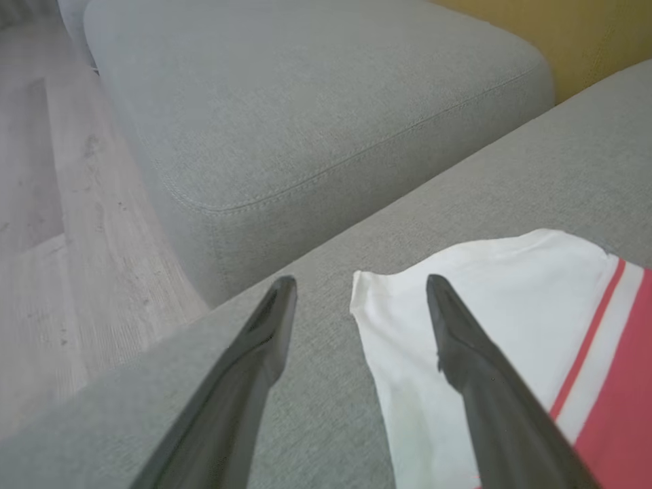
Can you tell how far the spot at pixel (524, 248) is from the camera? A rough figure will do.
about 179 millimeters
Camera distance of the spot at pixel (620, 227)? A rough figure will do.
about 185 millimeters
Which is the far one, the spot at pixel (406, 167) or the spot at pixel (317, 356)?
the spot at pixel (406, 167)
Find the depth of the spot at pixel (113, 178). A rough figure will do.
about 949 millimeters
What's the distance to the spot at pixel (70, 273) from the camera position? A rough figure will do.
about 752 millimeters
Tell me how far it is between the spot at pixel (524, 248) and the spot at pixel (113, 178). A rough figure will do.
about 1046 millimeters
Looking at this photo, what's the depth of the spot at pixel (250, 193)? A rough figure will do.
about 327 millimeters
Checking: how far is the spot at pixel (620, 227) from the spot at pixel (406, 167)? A rough figure will do.
about 220 millimeters
